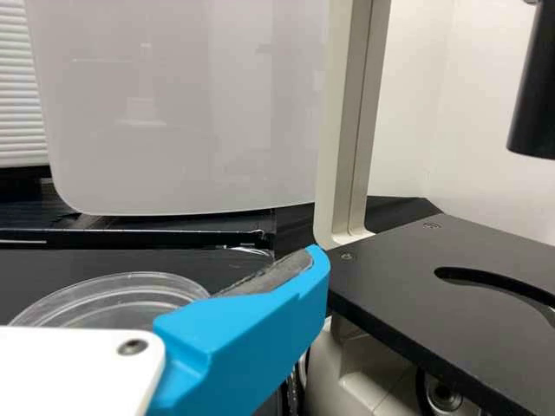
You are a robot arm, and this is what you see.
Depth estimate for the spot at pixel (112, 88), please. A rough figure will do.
0.37 m
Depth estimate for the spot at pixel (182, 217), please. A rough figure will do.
0.45 m
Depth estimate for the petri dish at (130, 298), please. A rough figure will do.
0.24 m
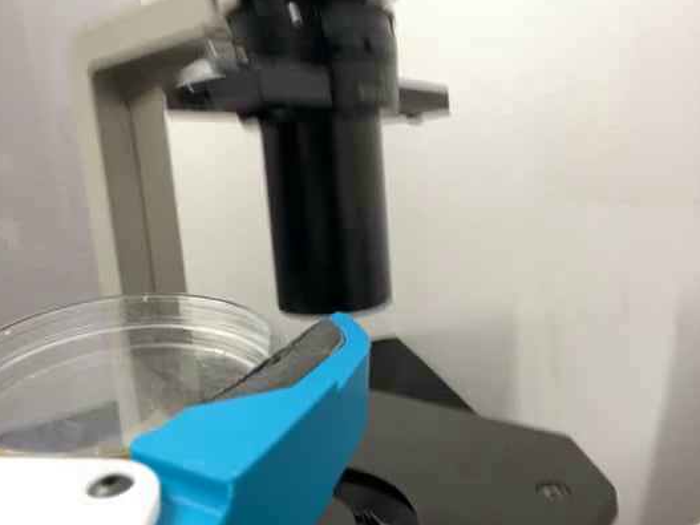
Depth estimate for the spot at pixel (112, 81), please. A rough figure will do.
0.30 m
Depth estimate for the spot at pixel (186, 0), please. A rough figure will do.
0.26 m
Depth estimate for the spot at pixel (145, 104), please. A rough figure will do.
0.32 m
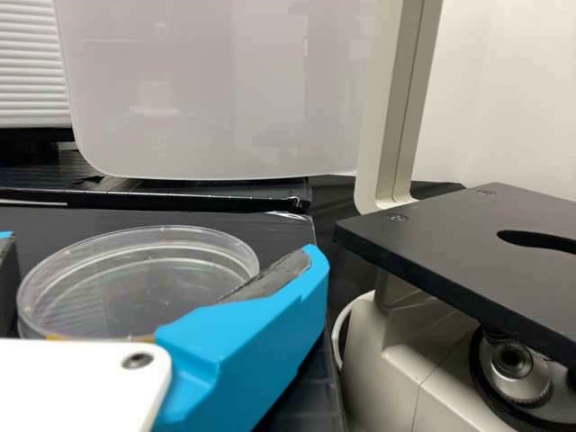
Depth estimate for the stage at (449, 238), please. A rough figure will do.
0.23 m
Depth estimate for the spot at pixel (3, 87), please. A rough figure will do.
0.48 m
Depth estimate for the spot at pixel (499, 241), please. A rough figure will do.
0.23 m
